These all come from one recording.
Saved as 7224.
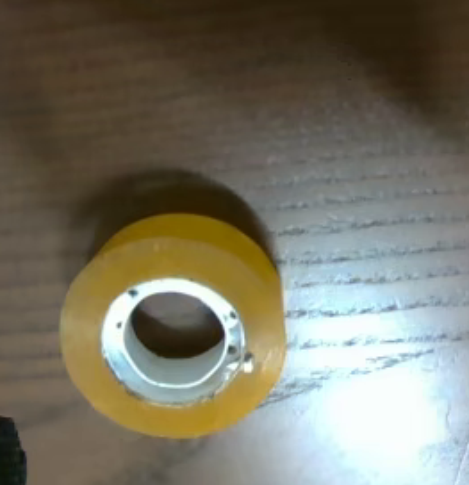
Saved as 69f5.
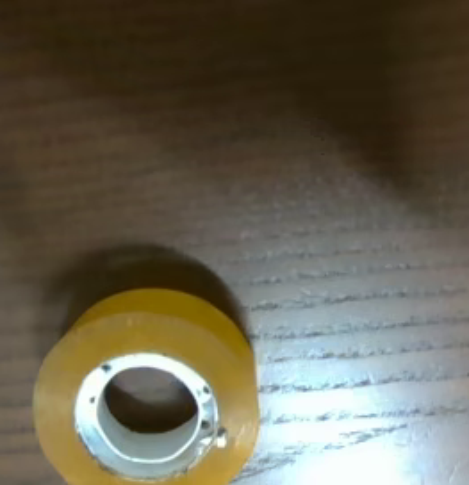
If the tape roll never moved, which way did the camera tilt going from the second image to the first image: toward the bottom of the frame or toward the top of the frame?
toward the bottom of the frame

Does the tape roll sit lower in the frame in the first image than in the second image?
no

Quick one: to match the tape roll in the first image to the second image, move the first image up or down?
down

